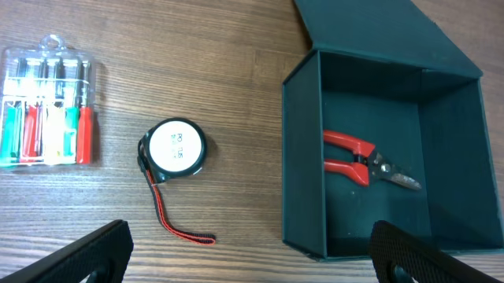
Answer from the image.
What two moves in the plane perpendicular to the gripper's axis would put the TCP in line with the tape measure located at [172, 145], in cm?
7 cm left, then 3 cm down
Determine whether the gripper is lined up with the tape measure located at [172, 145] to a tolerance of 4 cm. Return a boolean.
False
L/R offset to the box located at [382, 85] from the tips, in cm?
15 cm right
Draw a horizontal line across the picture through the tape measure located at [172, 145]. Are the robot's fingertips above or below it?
Below
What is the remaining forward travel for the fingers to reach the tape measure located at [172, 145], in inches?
5 in
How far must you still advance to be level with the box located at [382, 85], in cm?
22 cm
